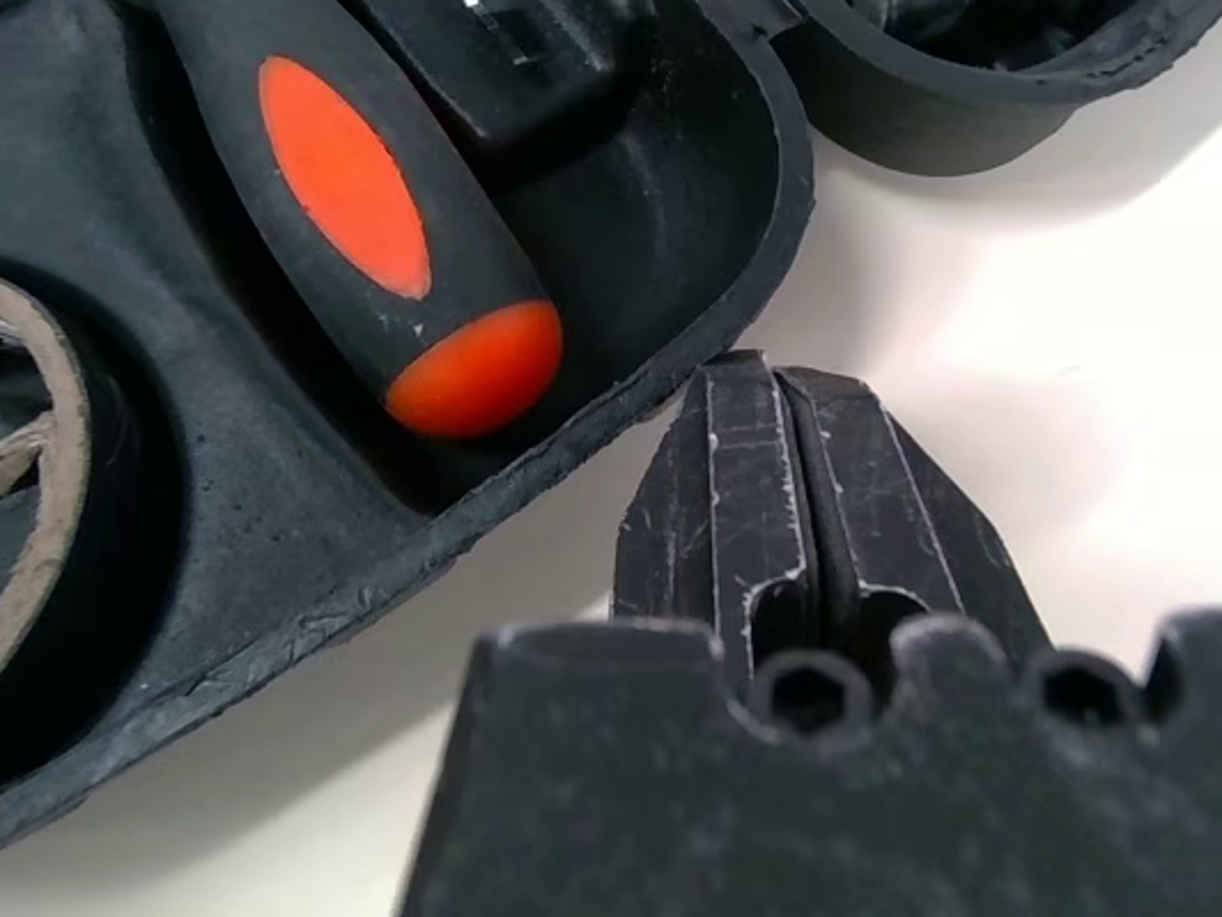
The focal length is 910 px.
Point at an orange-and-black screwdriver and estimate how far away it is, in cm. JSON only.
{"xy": [384, 233], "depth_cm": 11.1}
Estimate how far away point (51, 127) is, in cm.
12.8
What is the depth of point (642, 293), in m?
0.14
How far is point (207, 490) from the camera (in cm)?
11.6
